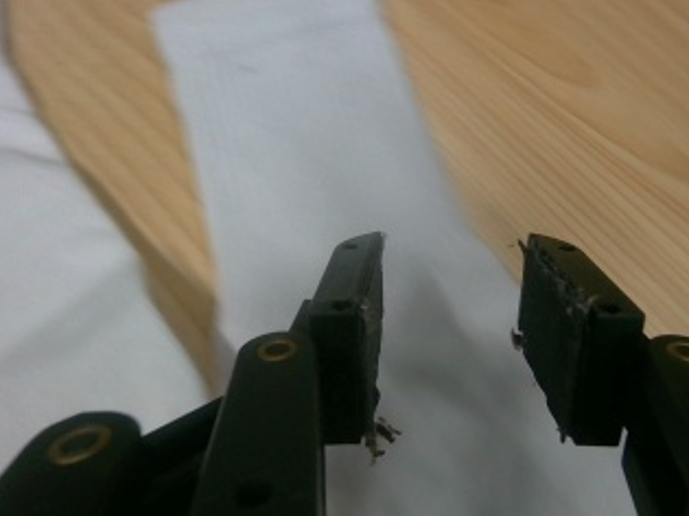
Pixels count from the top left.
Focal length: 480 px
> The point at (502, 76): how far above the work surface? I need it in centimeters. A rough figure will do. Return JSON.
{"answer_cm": 0}
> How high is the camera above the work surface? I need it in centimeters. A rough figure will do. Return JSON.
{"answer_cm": 13}
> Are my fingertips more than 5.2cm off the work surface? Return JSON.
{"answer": false}
